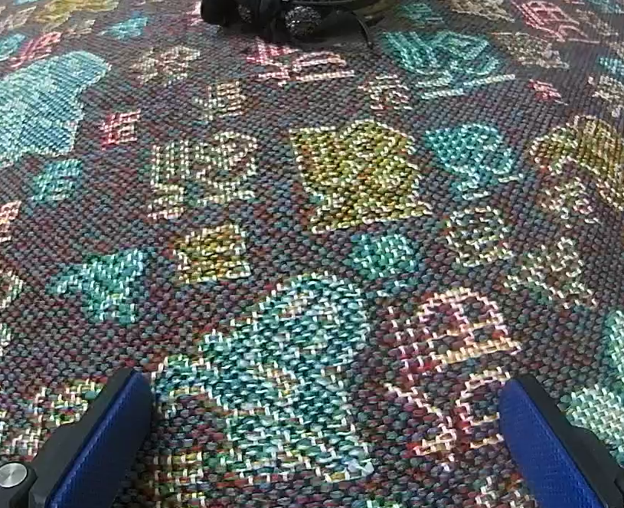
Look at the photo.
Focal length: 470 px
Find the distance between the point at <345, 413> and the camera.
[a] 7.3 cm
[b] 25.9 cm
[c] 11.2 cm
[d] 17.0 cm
c

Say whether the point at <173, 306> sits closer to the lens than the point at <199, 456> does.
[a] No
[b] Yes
a

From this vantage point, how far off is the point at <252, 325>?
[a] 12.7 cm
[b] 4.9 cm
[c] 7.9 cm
a

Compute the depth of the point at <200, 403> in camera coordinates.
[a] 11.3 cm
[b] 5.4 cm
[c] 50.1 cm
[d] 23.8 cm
a

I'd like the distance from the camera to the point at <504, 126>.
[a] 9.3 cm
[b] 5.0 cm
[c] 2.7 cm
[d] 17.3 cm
d

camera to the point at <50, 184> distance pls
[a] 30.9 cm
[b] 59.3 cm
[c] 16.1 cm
c

